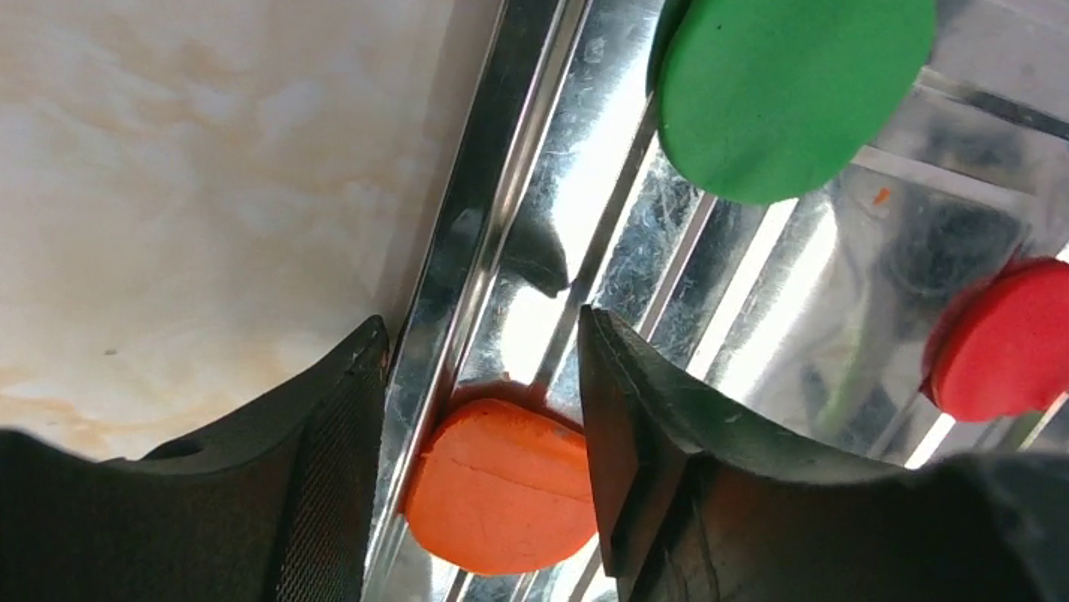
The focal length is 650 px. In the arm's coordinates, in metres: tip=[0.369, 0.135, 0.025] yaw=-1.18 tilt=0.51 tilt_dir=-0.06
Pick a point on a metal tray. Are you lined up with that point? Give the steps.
Metal tray: at (788, 295)
Where the gripper would land: (485, 311)
Error right in the picture: about 0.083 m
Error up in the picture: about -0.005 m, after correcting for the viewing angle (in raw pixels, the point is above the landing spot)
Picture right, in the arm's axes = (cos(yaw), sin(yaw)) = (cos(-1.18), sin(-1.18)) = (0.381, -0.925)
Picture up, in the arm's axes = (-sin(yaw), cos(yaw)) = (0.925, 0.381)
Move = error right * picture right + error up * picture up = 0.083 * (0.381, -0.925) + (-0.005) * (0.925, 0.381) = (0.027, -0.079) m
New position = tip + move = (0.369, 0.135) + (0.027, -0.079) = (0.396, 0.056) m
Length of the move = sqrt(0.027^2 + (-0.079)^2) = 0.083 m
Lined up (within 0.02 m)? 0.083 >= 0.02, so no
